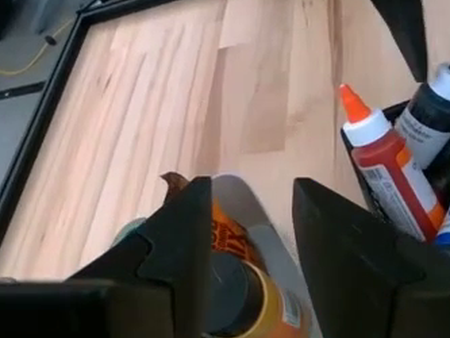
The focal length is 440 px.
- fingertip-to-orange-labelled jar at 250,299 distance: 151 mm.
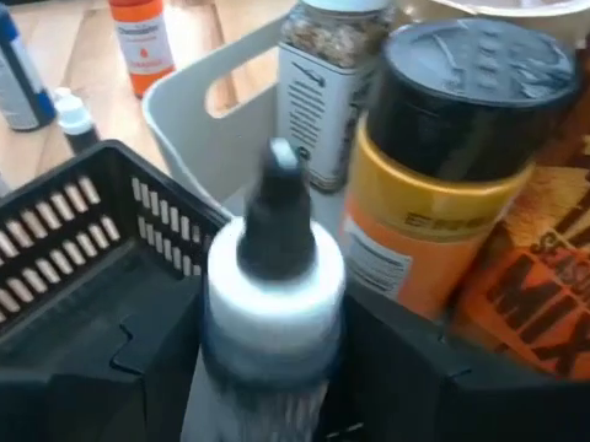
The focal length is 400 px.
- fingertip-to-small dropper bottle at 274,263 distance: 34 mm.
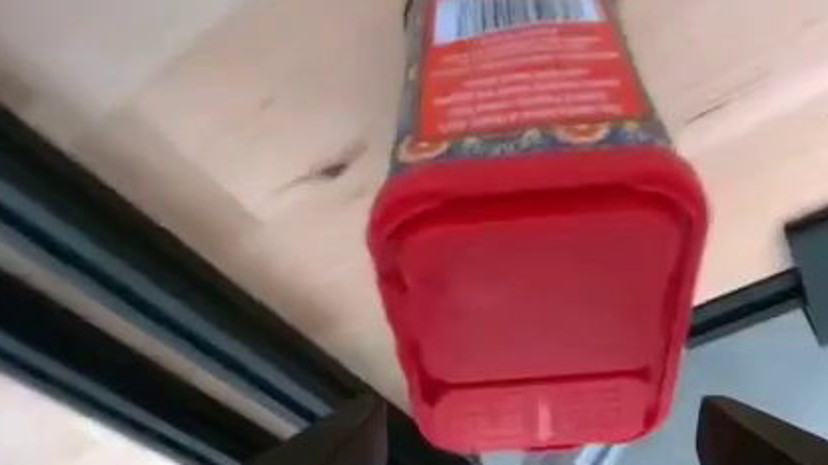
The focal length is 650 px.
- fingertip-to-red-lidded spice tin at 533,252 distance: 33 mm.
